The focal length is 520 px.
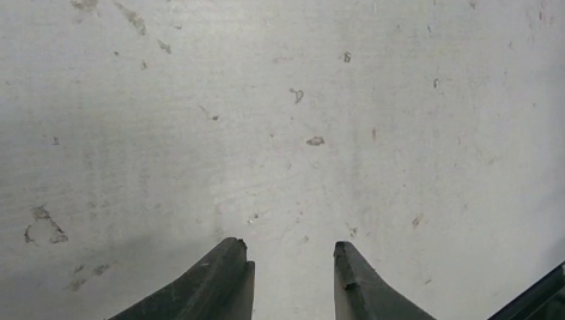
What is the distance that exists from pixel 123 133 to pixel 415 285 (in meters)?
0.202

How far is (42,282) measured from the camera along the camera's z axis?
16.7 centimetres

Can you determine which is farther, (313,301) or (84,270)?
(313,301)

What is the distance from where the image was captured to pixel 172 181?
195mm

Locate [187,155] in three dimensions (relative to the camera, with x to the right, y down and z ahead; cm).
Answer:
(-3.6, -0.2, 19.9)

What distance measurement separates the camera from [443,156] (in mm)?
313

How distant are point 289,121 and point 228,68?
38mm

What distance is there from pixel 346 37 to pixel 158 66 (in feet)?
0.330

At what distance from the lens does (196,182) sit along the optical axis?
20.2 centimetres

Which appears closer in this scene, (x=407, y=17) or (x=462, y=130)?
(x=407, y=17)

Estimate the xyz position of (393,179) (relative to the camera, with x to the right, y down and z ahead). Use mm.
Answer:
(61, 11, 282)

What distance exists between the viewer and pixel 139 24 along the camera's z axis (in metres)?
0.183

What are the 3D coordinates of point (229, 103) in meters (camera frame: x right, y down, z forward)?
(-0.021, -0.022, 0.209)

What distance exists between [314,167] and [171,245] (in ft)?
0.257

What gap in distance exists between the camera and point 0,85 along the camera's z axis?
6.17 inches

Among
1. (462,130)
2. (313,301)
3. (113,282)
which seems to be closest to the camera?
(113,282)

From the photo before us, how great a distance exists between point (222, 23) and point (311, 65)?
0.164 ft

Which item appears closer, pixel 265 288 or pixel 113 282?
pixel 113 282

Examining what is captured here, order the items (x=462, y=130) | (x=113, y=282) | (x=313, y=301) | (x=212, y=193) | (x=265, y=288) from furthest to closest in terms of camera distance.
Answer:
(x=462, y=130) > (x=313, y=301) > (x=265, y=288) > (x=212, y=193) > (x=113, y=282)

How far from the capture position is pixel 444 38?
1.002ft

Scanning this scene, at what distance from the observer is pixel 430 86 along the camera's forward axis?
29.9 centimetres

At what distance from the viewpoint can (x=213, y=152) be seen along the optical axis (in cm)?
20.6

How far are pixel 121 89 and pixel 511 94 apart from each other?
0.948 feet
